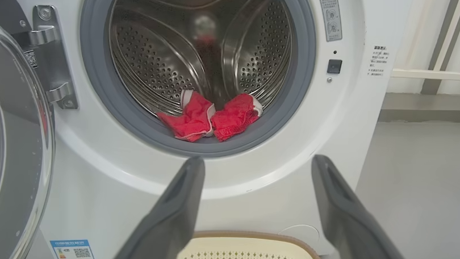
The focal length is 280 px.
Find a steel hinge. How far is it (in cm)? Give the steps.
Pixel: (43, 46)
Opposite edges: (33, 7), (55, 102)
Size in the image = √((55 − 33)² + (102 − 7)²) = 98 px
Real size ≈ 12.0 cm
Distance from the camera = focal length × real size / size in the image = 280 × 12.0 / 98 = 34.3 cm
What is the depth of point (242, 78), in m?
0.778
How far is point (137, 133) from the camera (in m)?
0.433
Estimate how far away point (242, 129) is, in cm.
49.9
